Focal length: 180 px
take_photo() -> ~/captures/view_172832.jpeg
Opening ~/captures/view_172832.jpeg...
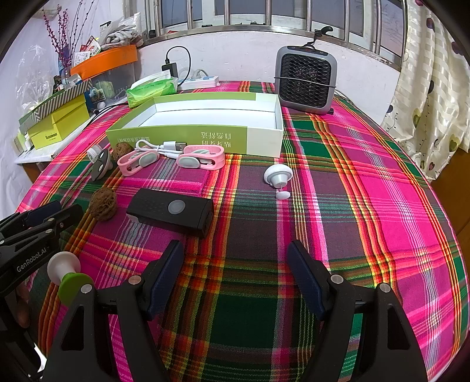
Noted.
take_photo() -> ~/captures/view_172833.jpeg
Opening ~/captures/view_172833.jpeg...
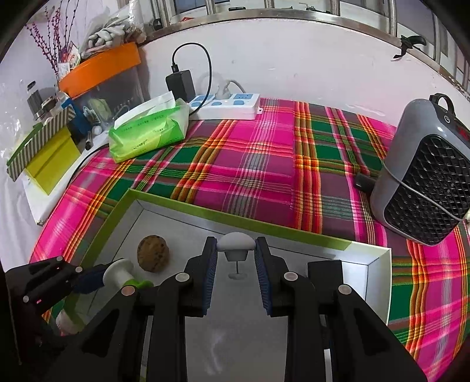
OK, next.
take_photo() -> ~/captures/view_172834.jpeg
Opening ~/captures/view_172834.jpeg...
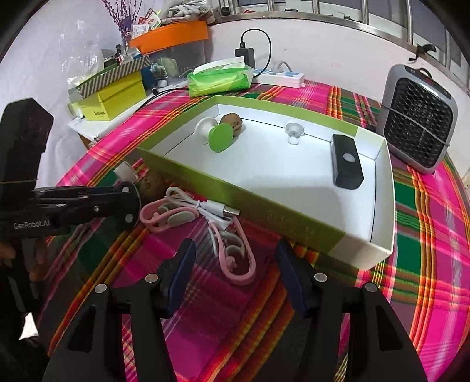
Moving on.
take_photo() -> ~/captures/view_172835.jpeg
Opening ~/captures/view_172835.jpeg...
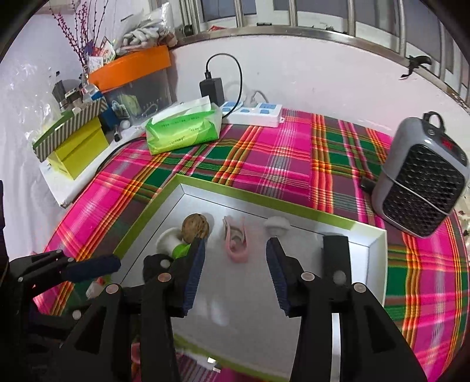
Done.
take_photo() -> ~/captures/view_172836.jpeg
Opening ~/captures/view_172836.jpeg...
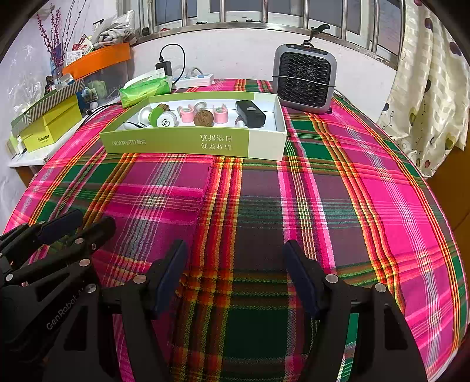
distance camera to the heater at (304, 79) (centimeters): 25.2
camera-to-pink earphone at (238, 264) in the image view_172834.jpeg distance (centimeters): 12.1
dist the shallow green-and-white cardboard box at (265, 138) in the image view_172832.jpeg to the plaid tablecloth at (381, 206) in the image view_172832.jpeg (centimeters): 14.9
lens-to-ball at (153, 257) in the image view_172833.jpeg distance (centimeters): 12.6
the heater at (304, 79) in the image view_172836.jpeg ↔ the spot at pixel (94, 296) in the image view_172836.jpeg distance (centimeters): 37.0
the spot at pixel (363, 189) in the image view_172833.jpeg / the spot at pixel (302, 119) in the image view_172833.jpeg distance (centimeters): 17.5
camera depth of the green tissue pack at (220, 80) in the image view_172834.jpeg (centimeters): 32.1
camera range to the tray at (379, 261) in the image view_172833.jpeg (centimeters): 10.0
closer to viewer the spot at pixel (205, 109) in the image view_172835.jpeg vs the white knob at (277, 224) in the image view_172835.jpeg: white knob at (277, 224) in the image view_172835.jpeg
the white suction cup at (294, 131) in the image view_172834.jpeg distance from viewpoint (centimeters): 19.1
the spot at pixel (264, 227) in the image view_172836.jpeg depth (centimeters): 13.6
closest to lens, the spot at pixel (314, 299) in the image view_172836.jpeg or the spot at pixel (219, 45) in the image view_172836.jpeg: spot at pixel (314, 299) in the image view_172836.jpeg
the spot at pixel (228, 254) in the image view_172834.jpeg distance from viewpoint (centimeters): 12.5
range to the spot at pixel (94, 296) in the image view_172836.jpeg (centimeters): 5.2
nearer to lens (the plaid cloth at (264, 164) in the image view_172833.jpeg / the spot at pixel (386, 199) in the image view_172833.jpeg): spot at pixel (386, 199) in the image view_172833.jpeg
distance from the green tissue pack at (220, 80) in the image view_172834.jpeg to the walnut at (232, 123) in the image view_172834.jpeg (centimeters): 20.2
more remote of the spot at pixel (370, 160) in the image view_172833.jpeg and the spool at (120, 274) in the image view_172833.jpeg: spot at pixel (370, 160) in the image view_172833.jpeg
